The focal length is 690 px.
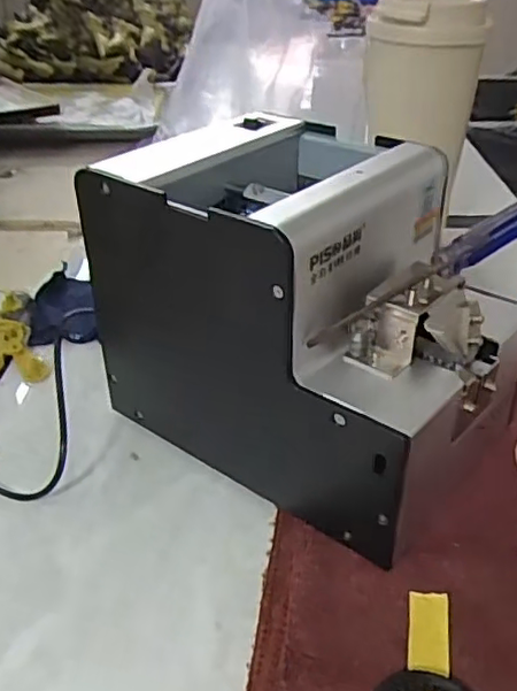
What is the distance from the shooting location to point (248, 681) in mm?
257

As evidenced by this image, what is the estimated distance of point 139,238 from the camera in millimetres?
324

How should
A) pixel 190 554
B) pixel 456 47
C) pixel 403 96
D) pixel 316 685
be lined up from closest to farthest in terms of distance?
pixel 316 685
pixel 190 554
pixel 456 47
pixel 403 96

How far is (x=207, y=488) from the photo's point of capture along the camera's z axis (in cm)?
34.4

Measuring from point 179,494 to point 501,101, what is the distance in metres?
1.422

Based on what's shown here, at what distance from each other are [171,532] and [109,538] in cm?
2.9

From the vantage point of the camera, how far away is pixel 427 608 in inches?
10.84

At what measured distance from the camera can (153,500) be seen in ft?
1.120

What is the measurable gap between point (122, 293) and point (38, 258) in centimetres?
26.8

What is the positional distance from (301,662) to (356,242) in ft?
0.545

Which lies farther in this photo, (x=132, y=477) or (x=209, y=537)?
(x=132, y=477)

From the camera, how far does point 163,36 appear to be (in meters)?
1.031

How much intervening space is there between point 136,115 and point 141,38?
230mm

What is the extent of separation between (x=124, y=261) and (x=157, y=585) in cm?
15.2

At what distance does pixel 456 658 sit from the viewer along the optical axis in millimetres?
261

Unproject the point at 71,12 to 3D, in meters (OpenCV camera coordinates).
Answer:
(-0.265, -0.472, 0.988)

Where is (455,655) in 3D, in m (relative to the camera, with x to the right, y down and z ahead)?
(0.076, 0.120, 0.261)

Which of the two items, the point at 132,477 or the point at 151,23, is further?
the point at 151,23

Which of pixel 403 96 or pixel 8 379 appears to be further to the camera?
pixel 403 96

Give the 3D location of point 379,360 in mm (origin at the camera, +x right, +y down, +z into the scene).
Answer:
(52, 7, 294)

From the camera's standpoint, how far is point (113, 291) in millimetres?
346

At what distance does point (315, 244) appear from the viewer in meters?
0.263

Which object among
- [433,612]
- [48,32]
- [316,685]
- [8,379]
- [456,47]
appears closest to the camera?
[316,685]
